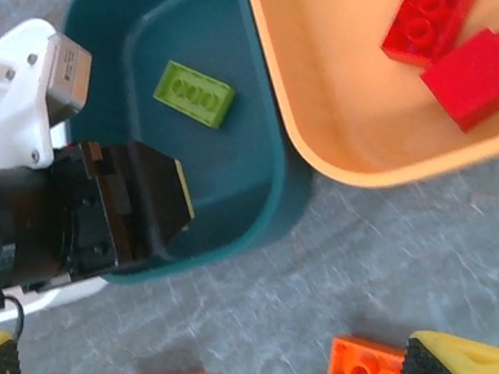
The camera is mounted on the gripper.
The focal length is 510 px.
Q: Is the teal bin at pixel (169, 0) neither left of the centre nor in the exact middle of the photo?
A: no
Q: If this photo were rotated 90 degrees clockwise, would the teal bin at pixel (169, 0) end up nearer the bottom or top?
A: top
